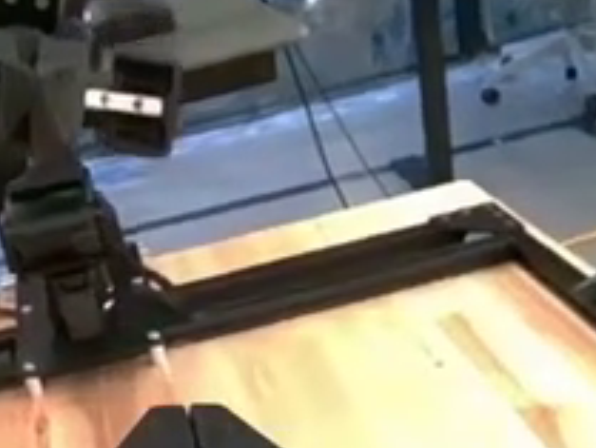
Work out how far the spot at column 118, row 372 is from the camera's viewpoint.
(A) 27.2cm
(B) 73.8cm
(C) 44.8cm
B
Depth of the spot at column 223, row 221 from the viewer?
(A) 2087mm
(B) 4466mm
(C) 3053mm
C
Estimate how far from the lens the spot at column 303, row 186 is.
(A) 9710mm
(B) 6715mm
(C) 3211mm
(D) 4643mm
C
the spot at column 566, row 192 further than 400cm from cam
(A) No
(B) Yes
A
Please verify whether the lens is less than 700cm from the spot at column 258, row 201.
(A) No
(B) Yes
B
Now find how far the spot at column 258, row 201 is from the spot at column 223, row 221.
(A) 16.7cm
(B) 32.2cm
A
